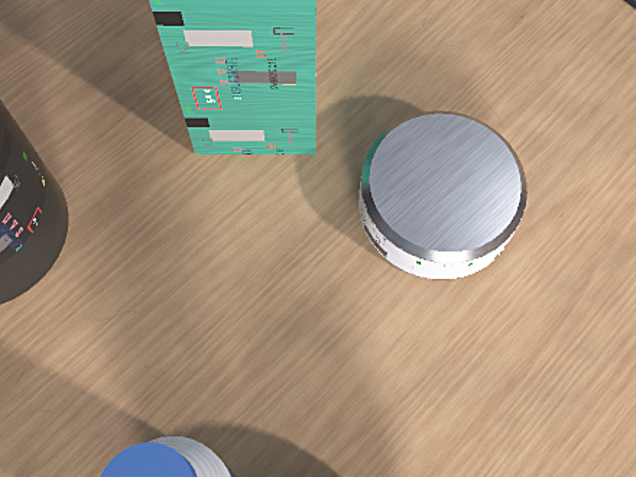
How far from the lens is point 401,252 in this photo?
0.407m

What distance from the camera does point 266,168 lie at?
0.453 m

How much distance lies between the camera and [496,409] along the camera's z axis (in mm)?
408

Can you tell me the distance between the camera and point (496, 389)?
411mm

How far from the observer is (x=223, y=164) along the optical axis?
17.89 inches

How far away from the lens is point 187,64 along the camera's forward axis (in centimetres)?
37.0

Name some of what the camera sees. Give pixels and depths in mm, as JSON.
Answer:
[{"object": "can", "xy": [441, 194], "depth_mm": 410}]

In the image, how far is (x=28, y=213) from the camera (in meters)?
0.386

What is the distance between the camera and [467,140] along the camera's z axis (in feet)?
1.379
